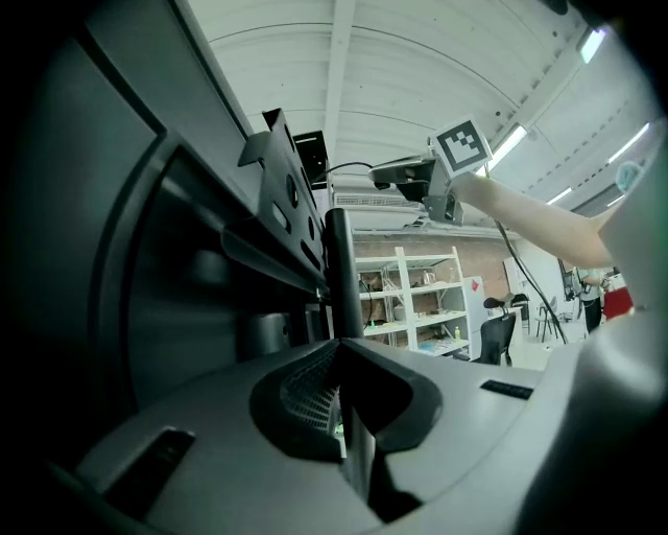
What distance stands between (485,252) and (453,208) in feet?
14.781

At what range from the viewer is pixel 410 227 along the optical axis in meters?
2.769

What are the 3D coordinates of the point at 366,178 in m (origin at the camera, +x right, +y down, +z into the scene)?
(0.351, -1.089, 1.895)

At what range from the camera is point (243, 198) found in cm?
6.6

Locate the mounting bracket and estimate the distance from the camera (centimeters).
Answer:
[277, 177], 9.4 centimeters

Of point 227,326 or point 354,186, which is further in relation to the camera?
point 354,186

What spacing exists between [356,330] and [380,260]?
177.7 cm

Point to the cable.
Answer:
(529, 280)

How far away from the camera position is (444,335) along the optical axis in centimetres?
223.5

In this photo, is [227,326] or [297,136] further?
[297,136]

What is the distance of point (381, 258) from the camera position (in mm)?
1941

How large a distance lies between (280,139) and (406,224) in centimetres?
281.0

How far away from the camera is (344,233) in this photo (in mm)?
287

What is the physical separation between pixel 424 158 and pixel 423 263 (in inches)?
99.49

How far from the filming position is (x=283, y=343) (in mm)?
175

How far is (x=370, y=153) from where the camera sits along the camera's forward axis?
61.82 inches

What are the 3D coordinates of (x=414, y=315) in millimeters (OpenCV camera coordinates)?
(1022, 725, 1974)

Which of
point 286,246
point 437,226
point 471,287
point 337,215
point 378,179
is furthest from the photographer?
point 437,226

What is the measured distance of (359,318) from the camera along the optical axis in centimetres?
24.9
